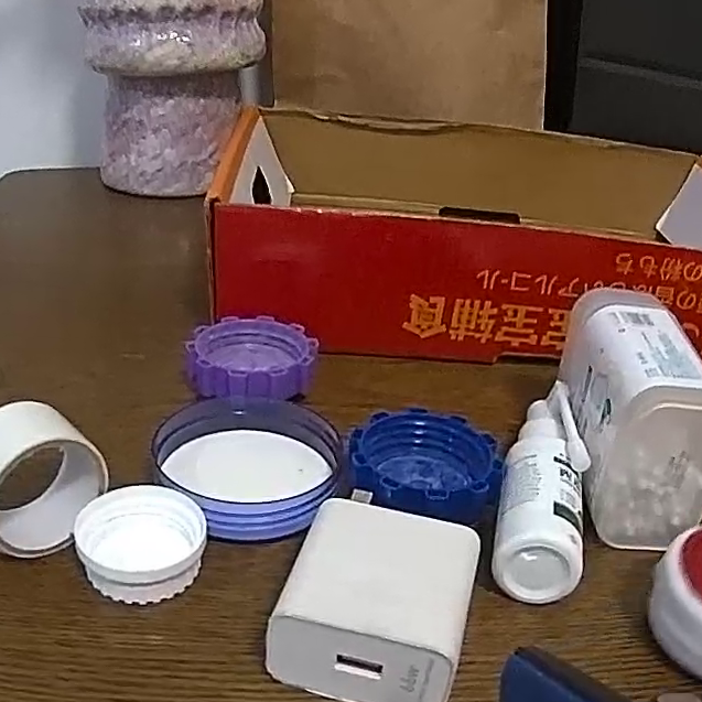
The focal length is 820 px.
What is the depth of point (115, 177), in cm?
57.8
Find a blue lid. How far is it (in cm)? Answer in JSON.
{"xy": [431, 464], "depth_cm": 28.8}
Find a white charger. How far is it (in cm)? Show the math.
Pixel: (376, 598)
Edge pixels: (284, 586), (464, 628)
Span in the image = sqrt((464 - 284)^2 + (628 - 586)^2) = 185 px
Real span ≈ 4.8 cm
Distance from the camera = focal length * real span / span in the image = 820 * 4.8 / 185 = 21.3 cm
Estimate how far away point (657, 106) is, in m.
0.493
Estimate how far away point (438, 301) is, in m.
0.352
